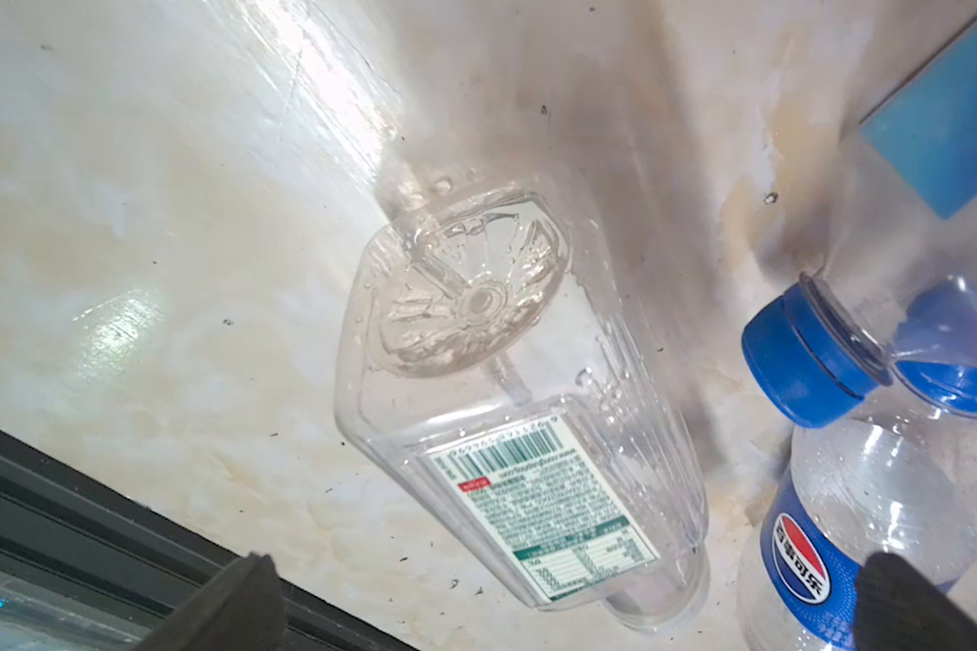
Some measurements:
If the blue cap seen at [810, 356] stays put and the bottle seen at [499, 398] is nudged so they touch, which way is the bottle seen at [499, 398] nudged, right or left, as the camera sees it?
Answer:
right
In a copy of this image mirrored left-to-right, is the blue cap seen at [810, 356] to the left or right of the bottle seen at [499, 398]?
Answer:
left
